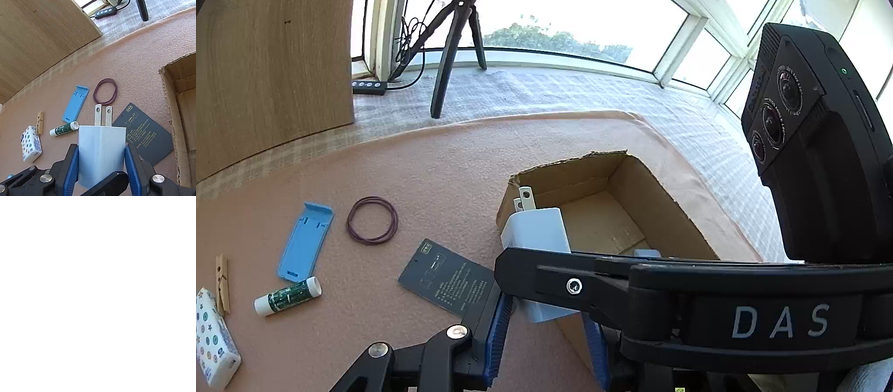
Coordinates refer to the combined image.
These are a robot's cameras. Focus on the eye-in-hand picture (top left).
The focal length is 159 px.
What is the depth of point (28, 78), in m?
0.493
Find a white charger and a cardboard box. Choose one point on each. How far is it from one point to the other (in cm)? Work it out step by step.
White charger: at (100, 150), depth ≈ 10.5 cm
Cardboard box: at (170, 109), depth ≈ 14.2 cm
Offset in the image plane ≈ 7.2 cm
Depth offset = 14.2 - 10.5 = 3.7 cm
Total distance = √(offset in the image plane² + depth offset²) = √(7.2² + 3.7²) = 8.1 cm
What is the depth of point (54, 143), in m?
0.321
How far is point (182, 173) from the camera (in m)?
0.124
